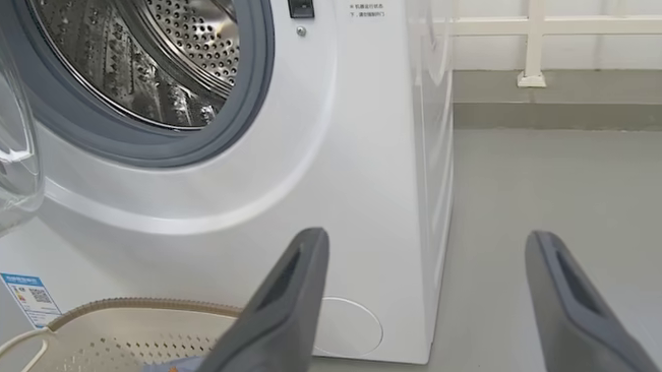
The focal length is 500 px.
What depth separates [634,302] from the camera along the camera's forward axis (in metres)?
0.67

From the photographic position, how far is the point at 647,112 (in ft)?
3.59

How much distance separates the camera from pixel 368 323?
60.0cm

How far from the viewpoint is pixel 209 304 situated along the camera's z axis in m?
0.61

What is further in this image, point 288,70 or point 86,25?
point 86,25

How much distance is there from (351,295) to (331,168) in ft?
0.55

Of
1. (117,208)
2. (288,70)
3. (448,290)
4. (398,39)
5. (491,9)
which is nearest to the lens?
(398,39)

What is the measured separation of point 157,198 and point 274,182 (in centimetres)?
14.9

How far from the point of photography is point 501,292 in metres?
0.73

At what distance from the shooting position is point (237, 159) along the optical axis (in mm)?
543

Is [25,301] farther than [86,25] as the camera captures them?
Yes

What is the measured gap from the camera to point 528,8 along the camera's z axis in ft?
3.79

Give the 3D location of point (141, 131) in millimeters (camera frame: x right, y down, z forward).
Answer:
(-211, -62, 603)

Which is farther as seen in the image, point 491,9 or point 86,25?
point 491,9

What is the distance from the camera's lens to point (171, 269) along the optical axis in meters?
0.64

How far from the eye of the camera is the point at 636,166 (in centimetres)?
98.5

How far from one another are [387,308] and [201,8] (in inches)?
19.45

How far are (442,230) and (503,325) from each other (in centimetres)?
15.6

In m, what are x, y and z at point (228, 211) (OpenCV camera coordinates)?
(-0.112, 0.028, 0.580)

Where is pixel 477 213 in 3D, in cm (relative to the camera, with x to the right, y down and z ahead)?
(26.9, 5.4, 91.4)

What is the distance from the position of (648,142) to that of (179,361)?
1052 mm

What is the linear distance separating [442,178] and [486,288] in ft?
0.64

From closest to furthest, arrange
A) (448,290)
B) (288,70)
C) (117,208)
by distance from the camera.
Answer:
(288,70), (117,208), (448,290)
